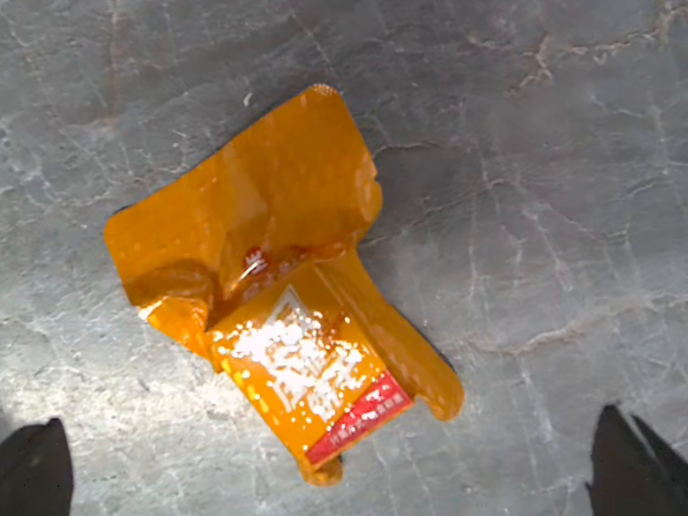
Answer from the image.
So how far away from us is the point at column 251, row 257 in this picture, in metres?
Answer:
0.142 metres
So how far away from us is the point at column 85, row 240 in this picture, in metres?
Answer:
0.152 metres
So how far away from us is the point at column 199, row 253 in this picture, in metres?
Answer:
0.146 metres
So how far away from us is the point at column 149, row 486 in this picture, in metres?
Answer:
0.172 metres
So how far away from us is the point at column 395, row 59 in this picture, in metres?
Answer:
0.144 metres
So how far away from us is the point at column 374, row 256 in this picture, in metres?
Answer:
0.157 metres
